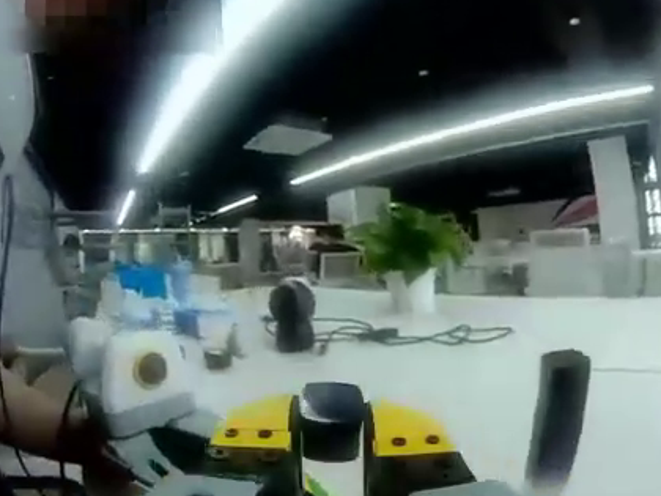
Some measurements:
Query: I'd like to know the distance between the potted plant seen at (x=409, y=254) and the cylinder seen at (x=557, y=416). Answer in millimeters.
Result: 750
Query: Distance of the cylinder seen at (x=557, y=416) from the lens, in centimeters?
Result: 14.5
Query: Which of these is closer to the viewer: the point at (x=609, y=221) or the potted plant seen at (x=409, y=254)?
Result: potted plant seen at (x=409, y=254)
